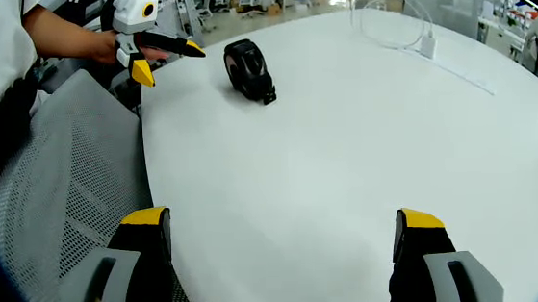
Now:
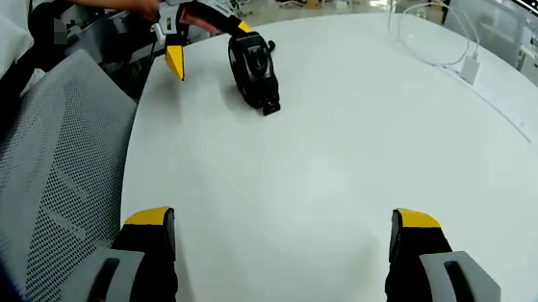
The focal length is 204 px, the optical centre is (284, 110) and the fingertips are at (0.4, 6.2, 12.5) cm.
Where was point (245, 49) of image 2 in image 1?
[243, 53]
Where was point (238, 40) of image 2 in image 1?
[235, 47]
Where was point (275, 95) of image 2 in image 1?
[271, 88]
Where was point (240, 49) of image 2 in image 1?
[237, 54]
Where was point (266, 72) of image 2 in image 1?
[261, 70]
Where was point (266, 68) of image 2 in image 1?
[261, 67]
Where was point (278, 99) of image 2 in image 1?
[274, 91]
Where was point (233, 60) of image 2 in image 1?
[231, 63]
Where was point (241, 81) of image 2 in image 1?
[239, 80]
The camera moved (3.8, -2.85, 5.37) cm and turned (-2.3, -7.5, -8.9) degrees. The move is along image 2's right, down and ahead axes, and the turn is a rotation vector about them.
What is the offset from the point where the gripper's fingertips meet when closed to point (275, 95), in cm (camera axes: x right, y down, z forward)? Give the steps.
In image 1: (271, 88)
Lens distortion: small
Without the rotation = (271, 88) rotated by (2.3, 7.5, 8.9) degrees = (302, 80)
Shift in x = 302 − 275 = 27 px
Pixels from centre = 302 − 284 = 18 px
Depth = (focal length × move right − pixels from centre × move ahead) ÷ shift = (204 × 3.8 − 18 × 5.37) ÷ 27 = (775.2 − 96.66) ÷ 27 = 678.54 ÷ 27 = 25.1 cm
Right of the camera = (x − centre x) × depth ÷ focal length = (275 − 284) × 25.1 ÷ 204 = -1.1 cm
Down from the camera = (y − centre y) × depth ÷ focal length = (95 − 110) × 25.1 ÷ 204 = -1.8 cm
From the fingertips = (right, down, depth) − fingertips = (-1.1, -1.8, 25.1) − (0.4, 6.2, 12.5) = (-1.5, -8.0, 12.6) cm
Would closing now pinch that exact spot? no
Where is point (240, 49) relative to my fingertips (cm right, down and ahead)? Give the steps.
In image 1: (237, 54)
Lens distortion: small
Without the rotation = (237, 54) rotated by (2.3, 7.5, 8.9) degrees = (274, 42)
Shift in x = 274 − 240 = 34 px
Pixels from centre = 274 − 284 = -10 px
Depth = (focal length × move right − pixels from centre × move ahead) ÷ shift = (204 × 3.8 − (-10) × 5.37) ÷ 34 = (775.2 − (-53.7)) ÷ 34 = 828.9 ÷ 34 = 24.4 cm
Right of the camera ≈ -5.6 cm
Down from the camera ≈ -7.6 cm
From the fingertips = (right, down, depth) − fingertips = (-5.6, -7.6, 24.4) − (0.4, 6.2, 12.5) = (-6.0, -13.8, 11.9) cm
Would closing now pinch that exact spot? no
